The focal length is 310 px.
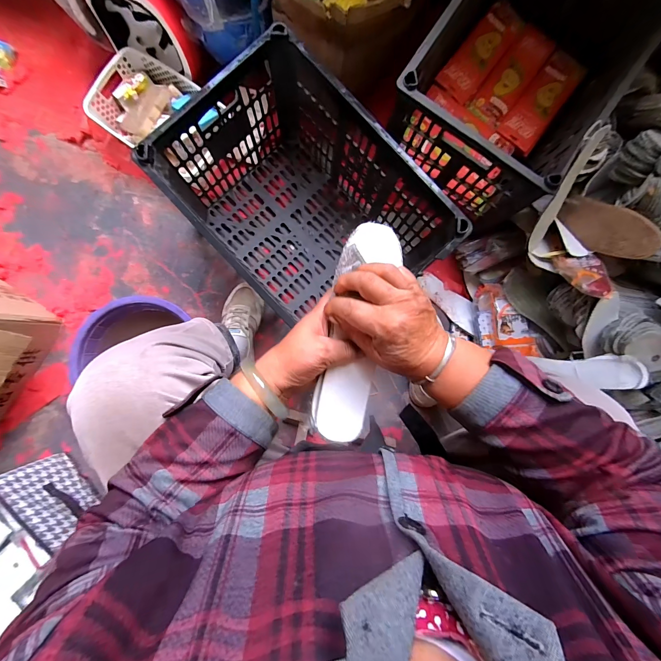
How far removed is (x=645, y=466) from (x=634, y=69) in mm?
720

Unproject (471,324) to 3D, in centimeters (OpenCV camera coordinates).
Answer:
(35.4, -1.4, 78.0)

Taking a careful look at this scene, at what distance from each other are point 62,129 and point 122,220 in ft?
0.890

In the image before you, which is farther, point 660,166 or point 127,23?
point 127,23

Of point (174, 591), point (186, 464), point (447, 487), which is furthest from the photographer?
point (186, 464)

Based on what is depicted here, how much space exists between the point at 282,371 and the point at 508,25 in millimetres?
1010

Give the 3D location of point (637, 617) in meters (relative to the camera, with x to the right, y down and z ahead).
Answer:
(0.159, 0.149, 0.161)

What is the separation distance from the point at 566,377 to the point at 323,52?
0.818 m

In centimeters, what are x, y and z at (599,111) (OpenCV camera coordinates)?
(49.4, -40.2, 57.8)

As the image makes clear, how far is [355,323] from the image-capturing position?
0.927 ft

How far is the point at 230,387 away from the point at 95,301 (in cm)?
67.9

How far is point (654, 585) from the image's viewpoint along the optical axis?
6.93 inches

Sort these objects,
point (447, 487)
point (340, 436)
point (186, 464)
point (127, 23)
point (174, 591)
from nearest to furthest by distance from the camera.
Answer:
point (174, 591), point (447, 487), point (186, 464), point (340, 436), point (127, 23)

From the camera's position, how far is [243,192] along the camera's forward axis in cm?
77.7

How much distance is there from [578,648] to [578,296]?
1.980 ft

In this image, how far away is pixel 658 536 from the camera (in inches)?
8.12

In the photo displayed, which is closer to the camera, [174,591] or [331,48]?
[174,591]

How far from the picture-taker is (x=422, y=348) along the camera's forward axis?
28.7cm

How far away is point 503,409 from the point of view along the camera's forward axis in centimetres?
28.0

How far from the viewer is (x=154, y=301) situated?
2.161ft

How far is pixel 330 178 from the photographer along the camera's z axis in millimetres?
786

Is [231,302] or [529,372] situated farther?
[231,302]

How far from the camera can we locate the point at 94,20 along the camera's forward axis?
683mm
